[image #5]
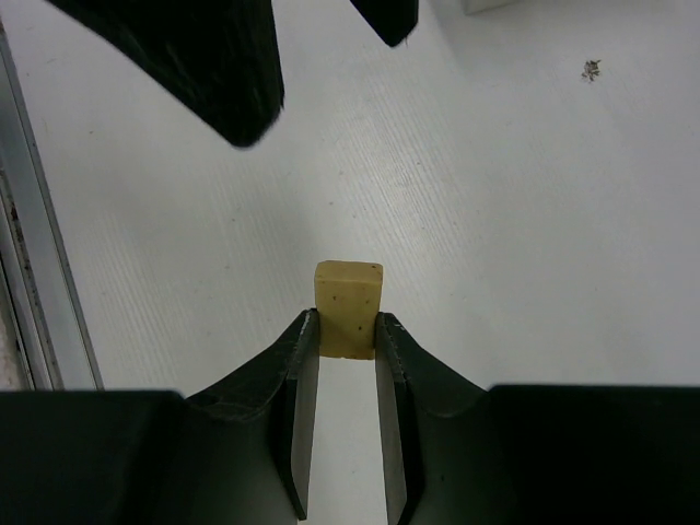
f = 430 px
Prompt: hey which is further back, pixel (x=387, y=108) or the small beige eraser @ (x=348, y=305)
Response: pixel (x=387, y=108)

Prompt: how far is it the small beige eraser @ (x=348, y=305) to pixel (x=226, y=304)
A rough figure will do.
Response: about 186mm

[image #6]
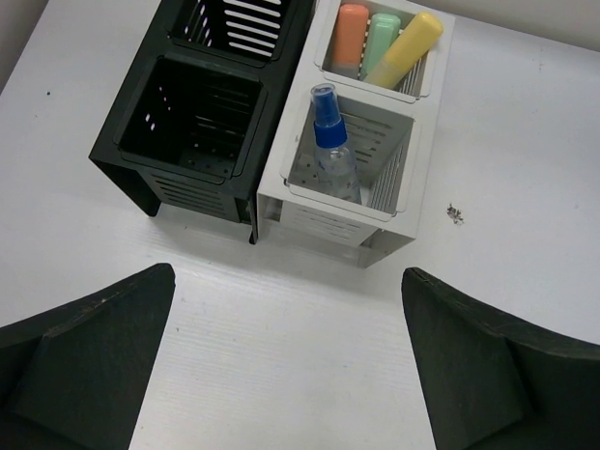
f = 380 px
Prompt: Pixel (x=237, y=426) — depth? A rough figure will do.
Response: about 318mm

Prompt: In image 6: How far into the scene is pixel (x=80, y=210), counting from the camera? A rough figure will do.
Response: about 358mm

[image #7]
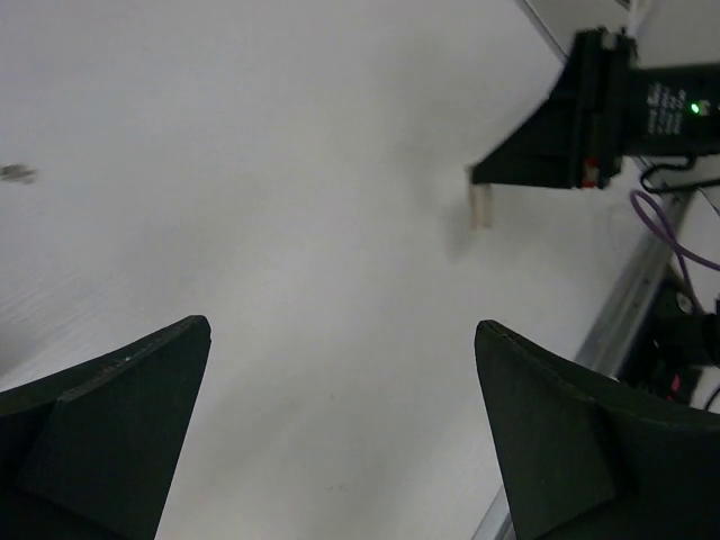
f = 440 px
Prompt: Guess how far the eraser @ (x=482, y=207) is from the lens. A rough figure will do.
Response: about 366mm

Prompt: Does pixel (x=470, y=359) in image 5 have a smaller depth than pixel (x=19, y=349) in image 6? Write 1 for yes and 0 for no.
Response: 0

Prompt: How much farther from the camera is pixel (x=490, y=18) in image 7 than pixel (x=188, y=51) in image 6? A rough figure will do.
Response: 287mm

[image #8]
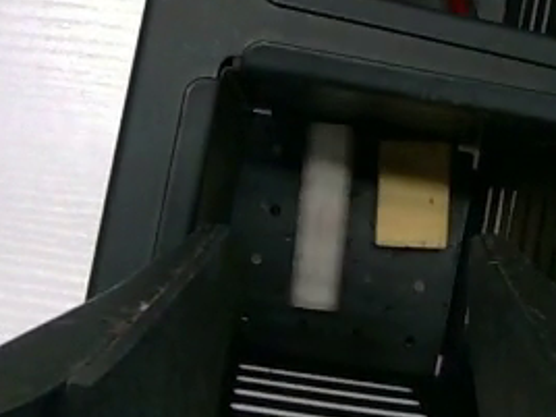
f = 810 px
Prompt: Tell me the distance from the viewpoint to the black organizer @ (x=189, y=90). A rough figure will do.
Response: about 149mm

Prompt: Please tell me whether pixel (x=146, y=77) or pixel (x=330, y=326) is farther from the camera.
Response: pixel (x=330, y=326)

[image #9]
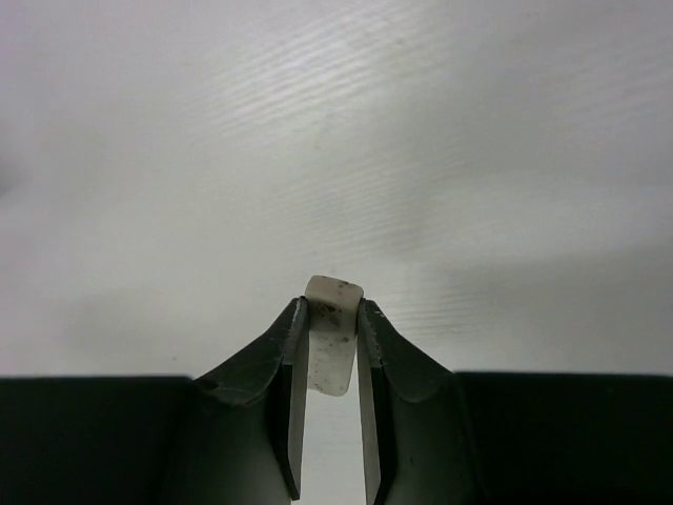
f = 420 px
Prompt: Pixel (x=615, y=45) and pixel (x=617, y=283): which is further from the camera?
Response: pixel (x=617, y=283)

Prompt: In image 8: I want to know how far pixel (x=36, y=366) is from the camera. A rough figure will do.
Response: about 89mm

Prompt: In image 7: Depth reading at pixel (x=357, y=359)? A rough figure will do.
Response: about 360mm

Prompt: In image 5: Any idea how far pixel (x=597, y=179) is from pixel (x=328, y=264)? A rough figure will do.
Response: about 284mm

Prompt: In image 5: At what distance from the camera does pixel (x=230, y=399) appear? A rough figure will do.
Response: about 73mm

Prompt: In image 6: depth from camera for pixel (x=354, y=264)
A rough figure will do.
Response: about 366mm

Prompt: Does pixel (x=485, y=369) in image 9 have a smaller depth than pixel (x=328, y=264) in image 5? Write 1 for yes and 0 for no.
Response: 0

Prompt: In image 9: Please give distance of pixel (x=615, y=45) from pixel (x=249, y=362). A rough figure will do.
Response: about 172mm

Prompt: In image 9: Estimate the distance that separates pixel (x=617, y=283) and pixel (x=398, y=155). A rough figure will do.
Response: about 112mm

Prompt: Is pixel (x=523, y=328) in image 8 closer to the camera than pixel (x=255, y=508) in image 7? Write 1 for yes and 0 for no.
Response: 1

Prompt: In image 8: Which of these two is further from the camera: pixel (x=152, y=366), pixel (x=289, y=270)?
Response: pixel (x=289, y=270)

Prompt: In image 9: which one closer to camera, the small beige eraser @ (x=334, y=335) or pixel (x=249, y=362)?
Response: pixel (x=249, y=362)

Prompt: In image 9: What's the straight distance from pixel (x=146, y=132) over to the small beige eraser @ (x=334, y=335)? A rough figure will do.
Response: about 188mm

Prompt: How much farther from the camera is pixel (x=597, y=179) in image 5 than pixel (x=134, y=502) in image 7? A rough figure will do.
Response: 231mm

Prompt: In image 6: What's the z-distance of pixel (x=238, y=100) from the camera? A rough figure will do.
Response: about 289mm

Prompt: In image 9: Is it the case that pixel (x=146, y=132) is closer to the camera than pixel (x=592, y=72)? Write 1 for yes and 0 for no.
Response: 0

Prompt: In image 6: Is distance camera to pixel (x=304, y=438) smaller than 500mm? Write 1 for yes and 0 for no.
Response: 1

